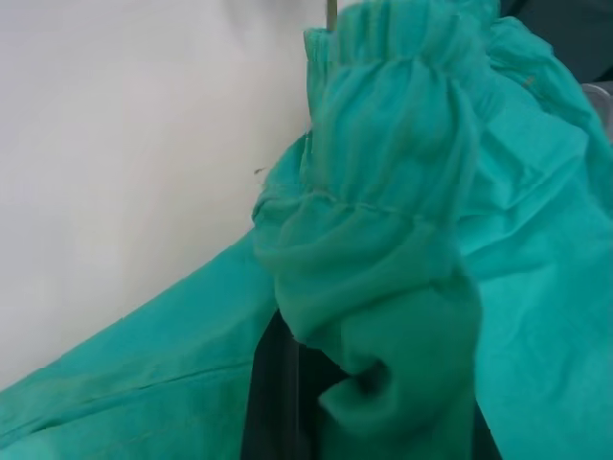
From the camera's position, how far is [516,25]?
0.502 ft

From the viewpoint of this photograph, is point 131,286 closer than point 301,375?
No

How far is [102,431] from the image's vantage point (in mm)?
106

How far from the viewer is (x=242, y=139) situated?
0.759 feet

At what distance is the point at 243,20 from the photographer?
278 millimetres

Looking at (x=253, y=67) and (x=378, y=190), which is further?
(x=253, y=67)

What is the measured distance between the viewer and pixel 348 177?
0.230 feet

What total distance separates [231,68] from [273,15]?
0.187ft

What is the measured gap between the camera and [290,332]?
68mm

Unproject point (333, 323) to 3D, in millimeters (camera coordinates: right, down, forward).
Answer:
(5, 17, 66)

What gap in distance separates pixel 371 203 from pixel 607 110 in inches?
13.65

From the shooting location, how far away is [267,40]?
26.6 centimetres

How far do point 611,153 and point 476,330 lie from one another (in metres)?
0.105

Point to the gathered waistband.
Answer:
(402, 192)

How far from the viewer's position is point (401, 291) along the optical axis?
0.067 m

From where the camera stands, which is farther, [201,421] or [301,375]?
[201,421]

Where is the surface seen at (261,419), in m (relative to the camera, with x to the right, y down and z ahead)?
(-0.007, 0.031, 0.061)
